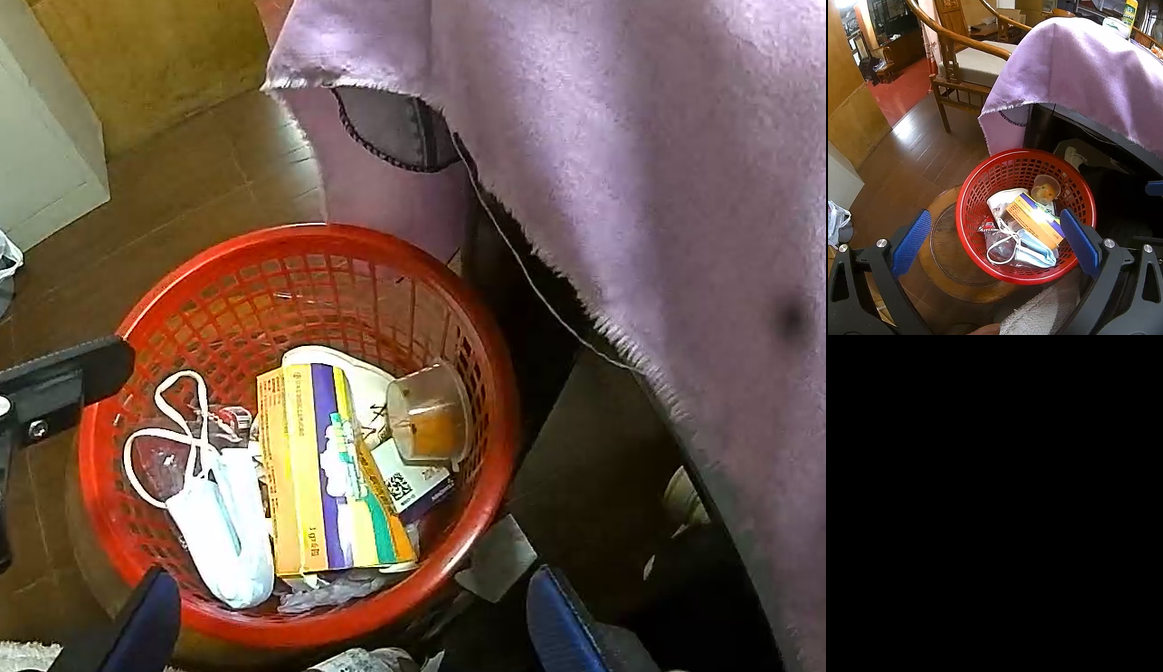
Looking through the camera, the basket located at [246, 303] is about 0.30 m away.
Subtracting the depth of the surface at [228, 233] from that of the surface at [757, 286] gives -0.95 m.
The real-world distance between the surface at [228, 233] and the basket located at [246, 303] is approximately 0.80 m.
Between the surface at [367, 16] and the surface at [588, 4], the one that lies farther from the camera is the surface at [367, 16].
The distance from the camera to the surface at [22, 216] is 1.01 m.
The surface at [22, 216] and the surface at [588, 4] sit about 1.30 m from each other.
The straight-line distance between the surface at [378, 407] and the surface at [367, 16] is 0.22 m.
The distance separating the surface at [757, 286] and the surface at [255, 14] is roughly 1.55 m.
